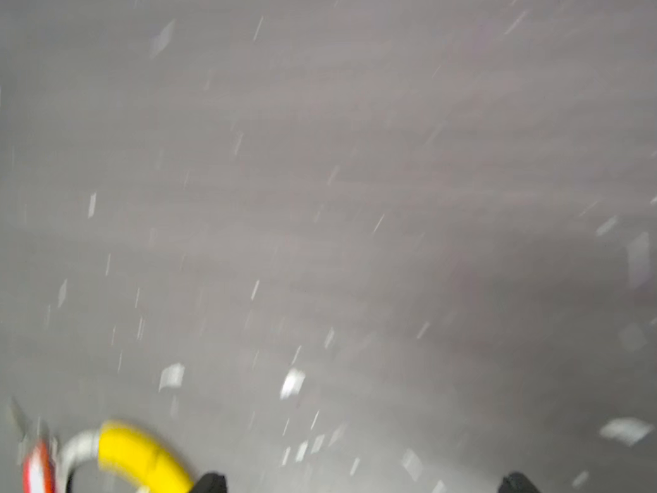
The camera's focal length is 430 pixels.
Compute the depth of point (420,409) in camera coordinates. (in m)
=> 0.174
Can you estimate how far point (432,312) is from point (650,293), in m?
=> 0.081
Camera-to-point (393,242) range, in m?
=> 0.195
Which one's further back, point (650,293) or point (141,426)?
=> point (141,426)
